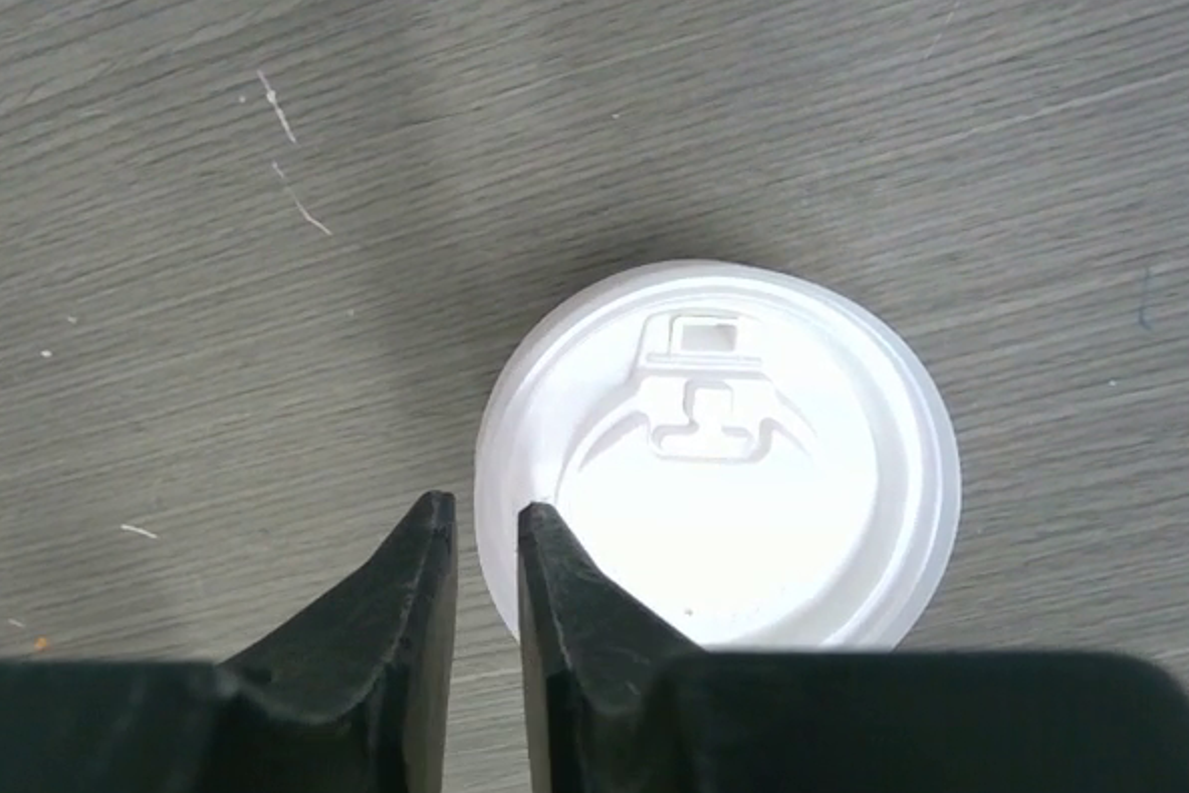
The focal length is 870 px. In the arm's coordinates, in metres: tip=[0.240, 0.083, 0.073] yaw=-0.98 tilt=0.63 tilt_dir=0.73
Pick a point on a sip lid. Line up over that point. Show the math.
Sip lid: pixel (716, 414)
Going straight down, the gripper lands at: (499, 475)
Gap right in the picture ≈ 0.042 m
Gap up in the picture ≈ 0.014 m
Picture right, in the arm's axes = (cos(yaw), sin(yaw)) = (cos(-0.98), sin(-0.98)) = (0.557, -0.830)
Picture up, in the arm's axes = (-sin(yaw), cos(yaw)) = (0.830, 0.557)
Move = gap right · picture right + gap up · picture up = 0.042 · (0.557, -0.830) + 0.014 · (0.830, 0.557) = (0.035, -0.027) m
Goal = tip + move = (0.240, 0.083) + (0.035, -0.027) = (0.275, 0.056) m
Distance to move = √(0.035² + (-0.027)²) = 0.044 m
Already lined up (within 0.02 m)? 0.044 ≥ 0.02, so no
